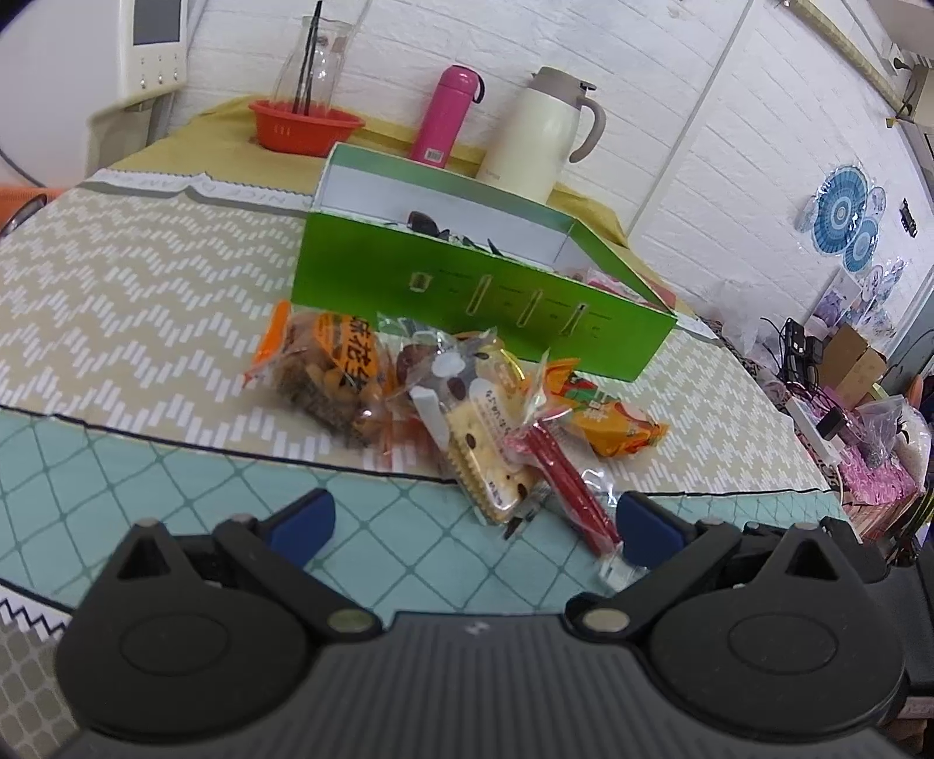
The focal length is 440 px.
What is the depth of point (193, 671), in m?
0.040
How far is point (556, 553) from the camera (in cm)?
19.4
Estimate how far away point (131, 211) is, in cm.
25.9
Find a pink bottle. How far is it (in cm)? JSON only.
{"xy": [459, 83], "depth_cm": 56.1}
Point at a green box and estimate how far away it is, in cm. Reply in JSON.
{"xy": [361, 262], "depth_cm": 23.0}
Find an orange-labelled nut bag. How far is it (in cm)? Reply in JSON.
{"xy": [326, 359], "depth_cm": 17.2}
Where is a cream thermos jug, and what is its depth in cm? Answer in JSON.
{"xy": [530, 151], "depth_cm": 62.5}
